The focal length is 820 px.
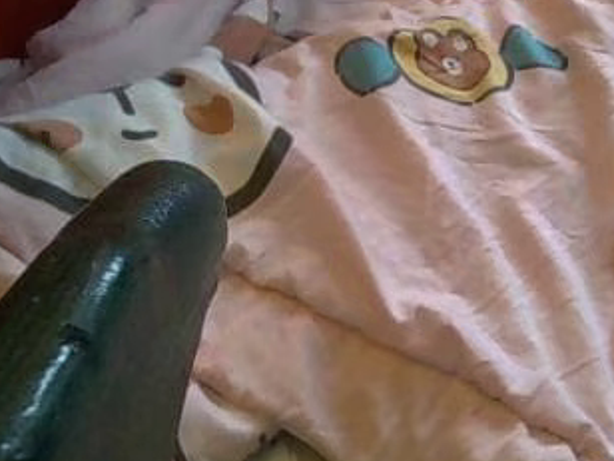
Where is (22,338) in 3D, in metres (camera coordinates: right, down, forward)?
(-0.022, 0.008, 0.069)

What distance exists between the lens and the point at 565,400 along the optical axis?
314mm

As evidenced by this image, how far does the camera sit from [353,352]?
1.116 feet

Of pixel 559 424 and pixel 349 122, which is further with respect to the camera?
pixel 349 122

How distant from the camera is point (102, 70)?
43.5cm

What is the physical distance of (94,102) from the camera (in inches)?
15.43

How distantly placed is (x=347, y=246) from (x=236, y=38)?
206 mm

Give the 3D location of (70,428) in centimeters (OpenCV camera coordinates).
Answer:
(-1.8, 1.5, 6.6)

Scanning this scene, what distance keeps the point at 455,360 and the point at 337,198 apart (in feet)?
0.306

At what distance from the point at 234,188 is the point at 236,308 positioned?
5.9 cm

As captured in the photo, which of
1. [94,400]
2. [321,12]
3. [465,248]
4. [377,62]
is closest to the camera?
[94,400]

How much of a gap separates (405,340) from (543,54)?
0.217 meters

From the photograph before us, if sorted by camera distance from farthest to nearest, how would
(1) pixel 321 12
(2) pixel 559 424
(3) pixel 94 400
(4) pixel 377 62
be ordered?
1. (1) pixel 321 12
2. (4) pixel 377 62
3. (2) pixel 559 424
4. (3) pixel 94 400

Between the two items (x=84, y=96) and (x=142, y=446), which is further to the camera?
(x=84, y=96)

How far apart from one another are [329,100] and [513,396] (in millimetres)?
189

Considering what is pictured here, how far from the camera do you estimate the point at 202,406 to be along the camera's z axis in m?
0.324

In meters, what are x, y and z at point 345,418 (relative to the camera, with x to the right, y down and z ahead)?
(0.016, 0.075, 0.329)

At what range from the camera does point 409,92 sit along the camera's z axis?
432mm

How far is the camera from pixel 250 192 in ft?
1.247

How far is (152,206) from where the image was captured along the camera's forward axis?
0.090m

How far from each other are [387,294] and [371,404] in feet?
0.149

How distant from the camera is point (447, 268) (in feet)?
1.179

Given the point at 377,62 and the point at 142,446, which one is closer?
the point at 142,446
